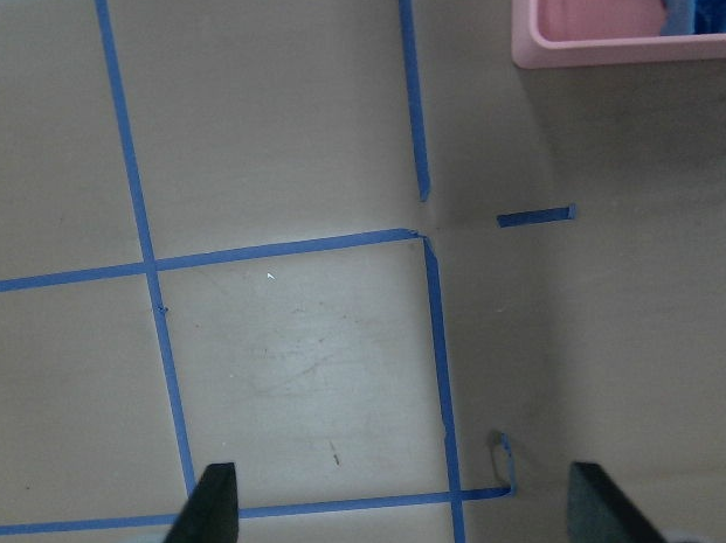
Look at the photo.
Range to pixel 112,291?
=> 475 millimeters
Range to pixel 605,183?
=> 429 millimeters
Range to pixel 338,127?
=> 439 millimeters
Range to pixel 534,225?
=> 439 millimeters
Range to pixel 505,343?
=> 456 millimeters
Range to pixel 29,99?
=> 455 millimeters
